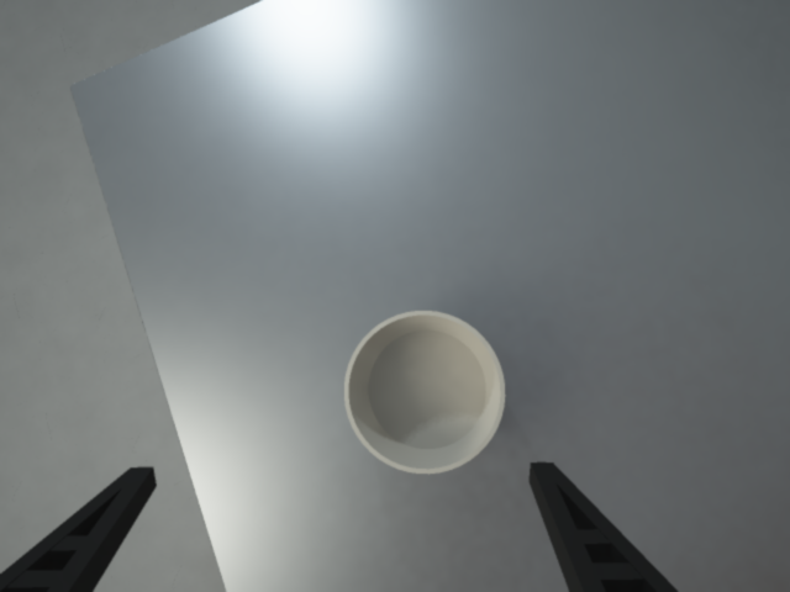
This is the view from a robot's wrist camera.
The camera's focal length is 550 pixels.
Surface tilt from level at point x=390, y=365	0 degrees
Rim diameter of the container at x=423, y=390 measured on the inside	94 mm
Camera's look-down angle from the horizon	80 degrees
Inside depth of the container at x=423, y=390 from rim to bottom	39 mm
